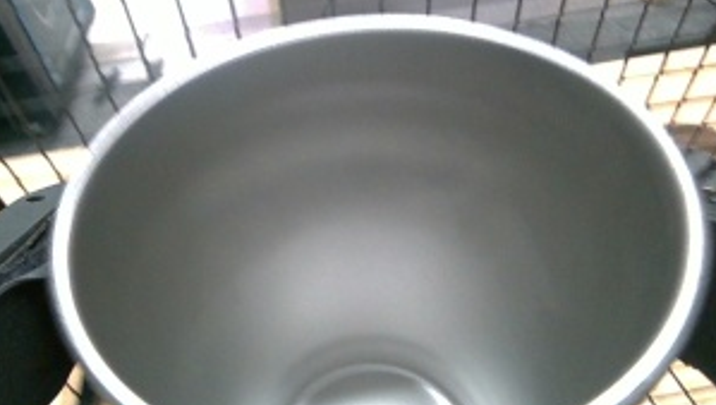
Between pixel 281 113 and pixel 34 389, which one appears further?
pixel 281 113

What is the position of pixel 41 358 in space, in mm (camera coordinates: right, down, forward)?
(-43, 21, 67)

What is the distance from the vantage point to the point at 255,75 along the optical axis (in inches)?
3.49

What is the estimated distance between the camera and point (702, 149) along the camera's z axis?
0.279 m

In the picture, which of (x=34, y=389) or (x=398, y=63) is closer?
(x=34, y=389)

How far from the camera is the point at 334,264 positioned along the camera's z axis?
10.9cm

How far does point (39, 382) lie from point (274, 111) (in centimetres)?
5.6

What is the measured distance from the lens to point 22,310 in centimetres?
6.3

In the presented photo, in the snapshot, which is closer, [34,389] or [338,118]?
[34,389]

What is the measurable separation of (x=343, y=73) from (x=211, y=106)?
0.024 metres

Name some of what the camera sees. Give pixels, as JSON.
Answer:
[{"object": "steel cup", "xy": [379, 260]}]

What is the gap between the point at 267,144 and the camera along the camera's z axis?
0.317 ft

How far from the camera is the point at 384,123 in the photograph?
9.8 cm

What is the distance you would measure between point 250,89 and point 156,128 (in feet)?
0.059

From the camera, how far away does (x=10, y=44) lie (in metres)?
0.988

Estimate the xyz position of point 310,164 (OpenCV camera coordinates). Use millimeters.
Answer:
(-10, -8, 101)

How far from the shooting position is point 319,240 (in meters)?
0.107
